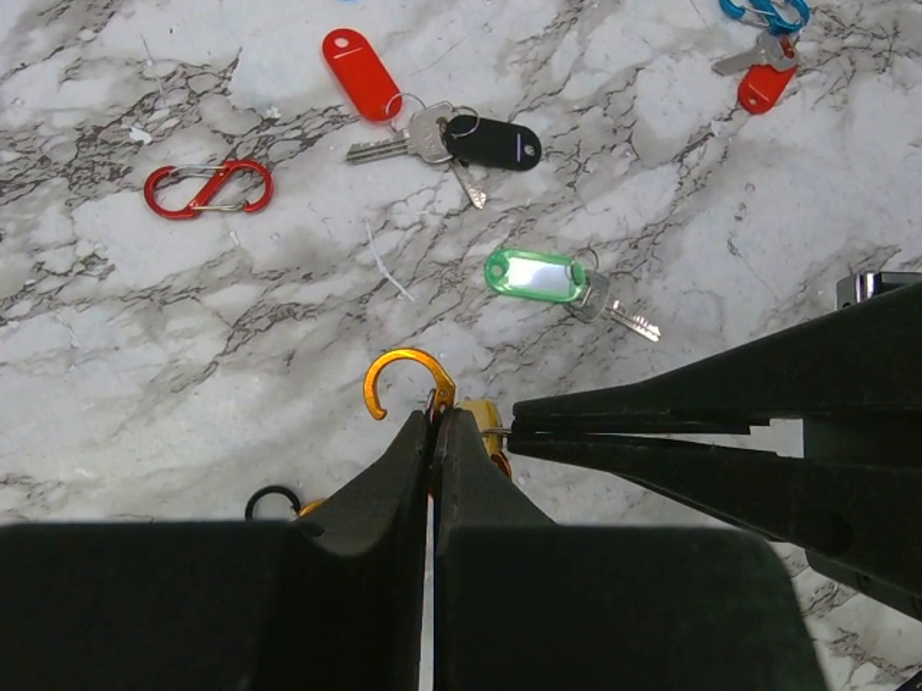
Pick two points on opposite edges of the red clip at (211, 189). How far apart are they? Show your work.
Actual size ≈ 5.1 cm
Endpoints: (144, 195), (272, 185)
Size in pixels = √((272 - 144)² + (195 - 185)²) = 128 px
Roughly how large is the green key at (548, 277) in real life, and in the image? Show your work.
Actual size ≈ 4.9 cm
Endpoints: (484, 268), (585, 283)
Size in pixels = √((585 - 484)² + (283 - 268)²) = 102 px
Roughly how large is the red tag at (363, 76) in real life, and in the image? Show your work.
Actual size ≈ 4.9 cm
Endpoints: (334, 30), (390, 119)
Size in pixels = √((390 - 334)² + (119 - 30)²) = 105 px
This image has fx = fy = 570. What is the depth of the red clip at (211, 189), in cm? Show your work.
Distance = focal length × actual size / size in pixels = 570 × 5.1 / 128 = 22.7 cm
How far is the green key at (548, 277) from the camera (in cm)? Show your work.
Distance = focal length × actual size / size in pixels = 570 × 4.9 / 102 = 27.4 cm
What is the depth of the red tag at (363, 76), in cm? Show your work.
Distance = focal length × actual size / size in pixels = 570 × 4.9 / 105 = 26.6 cm
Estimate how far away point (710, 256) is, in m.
0.29
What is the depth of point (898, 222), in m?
0.32
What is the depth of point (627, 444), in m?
0.12
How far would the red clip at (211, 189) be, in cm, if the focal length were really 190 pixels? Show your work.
Distance = focal length × actual size / size in pixels = 190 × 5.1 / 128 = 7.6 cm
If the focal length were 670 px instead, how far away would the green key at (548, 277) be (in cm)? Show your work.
Distance = focal length × actual size / size in pixels = 670 × 4.9 / 102 = 32.2 cm
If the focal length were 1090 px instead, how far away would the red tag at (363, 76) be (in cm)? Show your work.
Distance = focal length × actual size / size in pixels = 1090 × 4.9 / 105 = 50.9 cm
